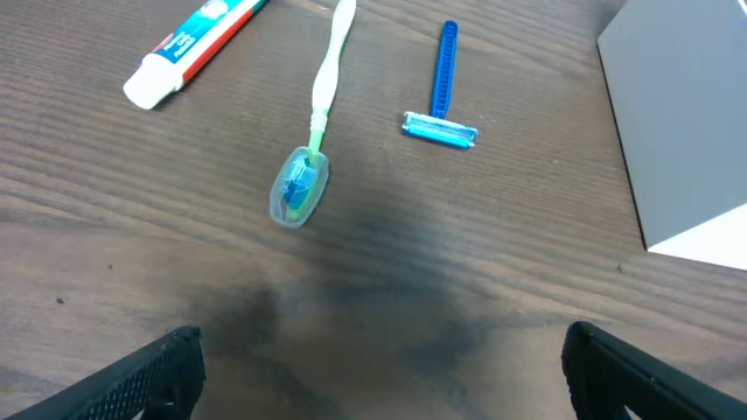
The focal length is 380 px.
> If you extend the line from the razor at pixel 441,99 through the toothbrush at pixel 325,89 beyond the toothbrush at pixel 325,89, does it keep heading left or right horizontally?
left
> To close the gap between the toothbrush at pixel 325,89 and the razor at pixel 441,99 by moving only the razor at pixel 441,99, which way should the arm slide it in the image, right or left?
left
